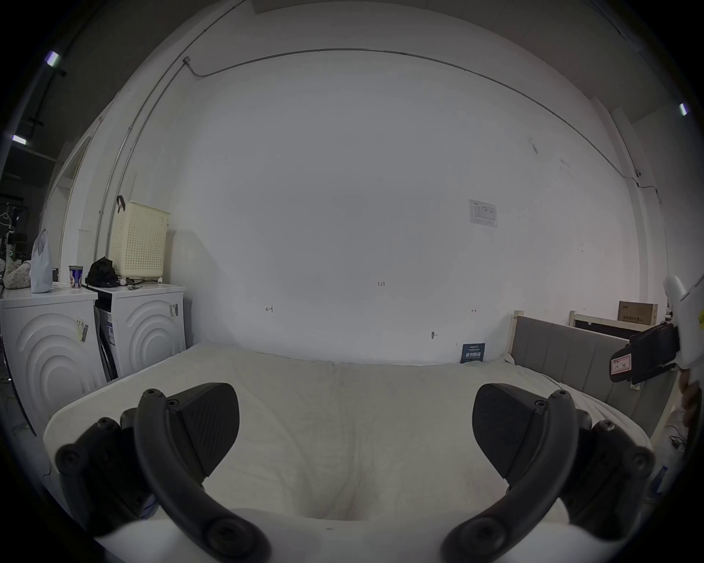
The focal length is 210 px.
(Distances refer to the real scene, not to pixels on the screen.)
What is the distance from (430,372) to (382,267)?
0.638 metres

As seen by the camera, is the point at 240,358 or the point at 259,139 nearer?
the point at 240,358

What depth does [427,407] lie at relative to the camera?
669 mm

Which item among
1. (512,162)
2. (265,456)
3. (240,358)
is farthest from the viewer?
(512,162)

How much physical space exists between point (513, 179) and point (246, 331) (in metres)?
2.187

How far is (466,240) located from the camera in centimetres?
116.6

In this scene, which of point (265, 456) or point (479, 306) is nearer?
point (265, 456)

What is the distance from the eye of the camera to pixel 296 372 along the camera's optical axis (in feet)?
2.981

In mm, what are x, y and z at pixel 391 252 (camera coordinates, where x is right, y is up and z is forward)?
(219, 169, 1167)

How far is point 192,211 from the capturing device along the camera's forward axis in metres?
1.175

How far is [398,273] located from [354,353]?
20.65 inches

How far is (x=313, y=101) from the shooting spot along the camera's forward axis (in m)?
1.152

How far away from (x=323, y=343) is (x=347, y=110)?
5.163 ft

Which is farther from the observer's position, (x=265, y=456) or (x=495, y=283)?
(x=495, y=283)

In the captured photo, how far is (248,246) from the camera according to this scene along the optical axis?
117.3 cm

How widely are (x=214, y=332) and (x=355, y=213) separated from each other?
1194mm

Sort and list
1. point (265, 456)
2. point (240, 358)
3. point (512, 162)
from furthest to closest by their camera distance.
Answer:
1. point (512, 162)
2. point (240, 358)
3. point (265, 456)

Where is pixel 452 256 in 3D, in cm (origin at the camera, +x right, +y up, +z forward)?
(60.2, 15.5, 116.6)

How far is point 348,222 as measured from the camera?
1.167 m

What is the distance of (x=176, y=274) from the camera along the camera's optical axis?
1180 millimetres

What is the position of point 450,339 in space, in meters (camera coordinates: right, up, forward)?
(0.599, -0.351, 1.165)

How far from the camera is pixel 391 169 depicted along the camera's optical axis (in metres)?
1.161

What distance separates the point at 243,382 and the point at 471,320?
1288 millimetres
